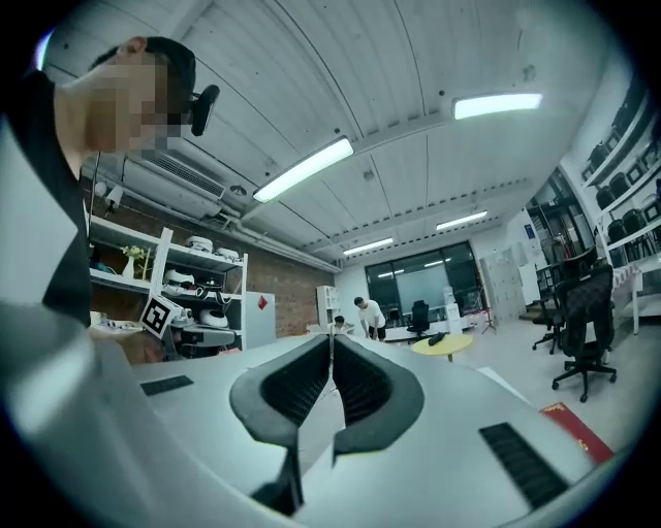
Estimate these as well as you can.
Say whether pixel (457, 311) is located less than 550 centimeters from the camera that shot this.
Yes
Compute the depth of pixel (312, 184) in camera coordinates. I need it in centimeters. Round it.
Somewhere near 215 centimeters.
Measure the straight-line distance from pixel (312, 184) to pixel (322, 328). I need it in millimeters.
3522 millimeters or so.
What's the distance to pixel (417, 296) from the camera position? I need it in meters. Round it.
Looks like 4.44 meters.
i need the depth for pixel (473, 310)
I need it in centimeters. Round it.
The depth is 344 centimeters.
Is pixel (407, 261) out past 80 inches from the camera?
Yes
